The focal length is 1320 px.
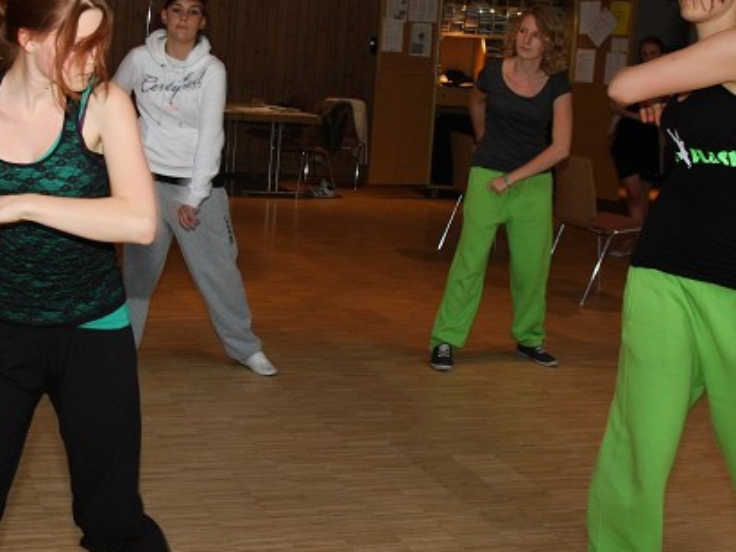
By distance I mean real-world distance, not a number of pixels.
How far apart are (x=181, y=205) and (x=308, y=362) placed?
4.31 feet

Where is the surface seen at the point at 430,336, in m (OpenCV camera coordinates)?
(0.30, 0.30, 6.65)

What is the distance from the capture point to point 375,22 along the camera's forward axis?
1535cm

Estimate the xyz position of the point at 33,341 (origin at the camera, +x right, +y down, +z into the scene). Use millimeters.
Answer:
(-672, 133, 2603)

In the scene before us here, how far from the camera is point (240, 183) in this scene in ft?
44.5

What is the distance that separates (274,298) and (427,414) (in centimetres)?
237

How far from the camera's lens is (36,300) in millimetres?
2594

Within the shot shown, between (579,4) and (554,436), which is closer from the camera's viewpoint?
(554,436)

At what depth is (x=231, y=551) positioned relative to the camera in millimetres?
3839

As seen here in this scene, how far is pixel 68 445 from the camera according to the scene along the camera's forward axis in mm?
2736

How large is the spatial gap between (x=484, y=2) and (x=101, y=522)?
1354 centimetres

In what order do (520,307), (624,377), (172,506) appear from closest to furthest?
(624,377) → (172,506) → (520,307)

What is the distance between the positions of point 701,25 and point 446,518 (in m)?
1.78

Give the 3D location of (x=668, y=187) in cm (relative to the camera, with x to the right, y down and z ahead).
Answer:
(76, -23, 348)

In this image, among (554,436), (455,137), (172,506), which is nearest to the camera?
(172,506)

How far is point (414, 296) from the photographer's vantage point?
26.6 ft

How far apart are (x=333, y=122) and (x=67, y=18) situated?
34.4ft

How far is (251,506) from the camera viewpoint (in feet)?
13.9

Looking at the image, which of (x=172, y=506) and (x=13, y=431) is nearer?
(x=13, y=431)

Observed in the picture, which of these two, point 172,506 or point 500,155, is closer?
point 172,506

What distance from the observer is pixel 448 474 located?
188 inches

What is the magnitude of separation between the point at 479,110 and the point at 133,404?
13.2ft

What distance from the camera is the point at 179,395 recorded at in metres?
5.46
